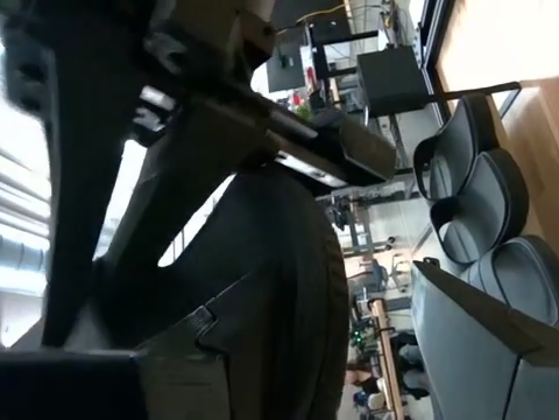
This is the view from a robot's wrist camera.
* **measured depth of the slide near [490, 204]:** 0.39m
* **foreground pick, point [514, 134] vs point [558, 162]:** point [558, 162]
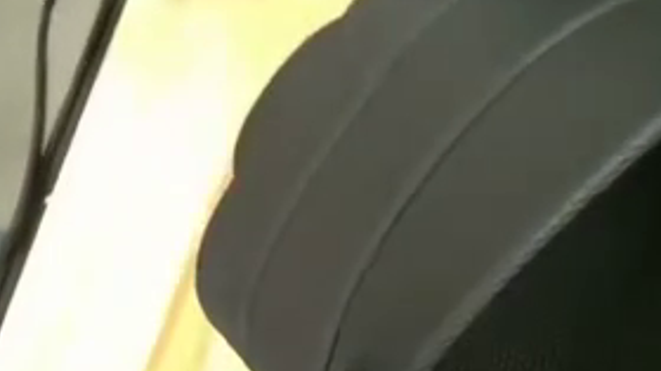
* **measured depth of point [541, 157]:** 0.10m
* **foreground pick, point [20, 199] vs point [548, 202]:** point [548, 202]
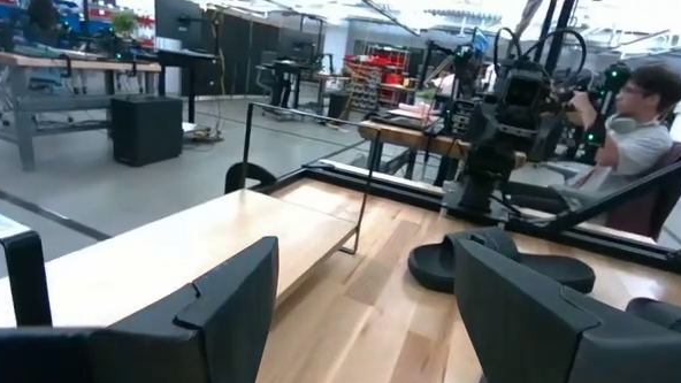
* **measured depth of the shelf board near [198, 258]:** 0.40m
* **foreground pick, the slide near [435, 269] vs the seated person near [629, 108]:** the slide
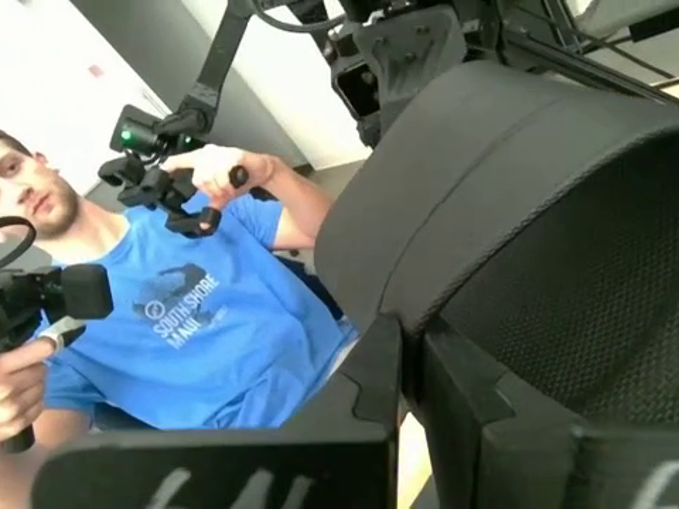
* **measured depth of point [272, 299]:** 1.06m
* **foreground pick, the ribbed strap near [474, 170] vs the blue shirt near [191, 332]:** the ribbed strap
